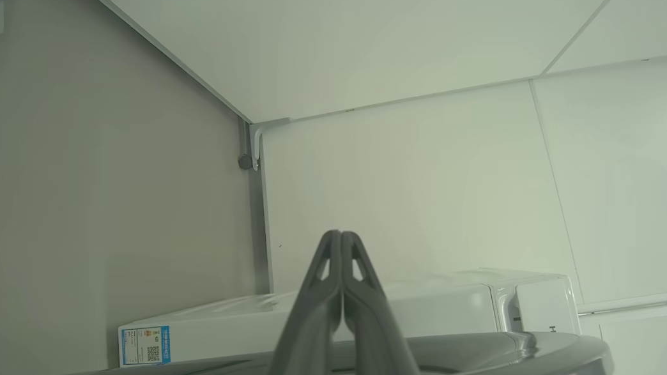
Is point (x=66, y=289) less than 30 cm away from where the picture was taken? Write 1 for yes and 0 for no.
0
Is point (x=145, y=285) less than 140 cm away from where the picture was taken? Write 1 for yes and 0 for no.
1
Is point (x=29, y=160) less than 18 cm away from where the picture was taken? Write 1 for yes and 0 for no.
0
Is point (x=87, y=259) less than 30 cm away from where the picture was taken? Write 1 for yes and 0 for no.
0
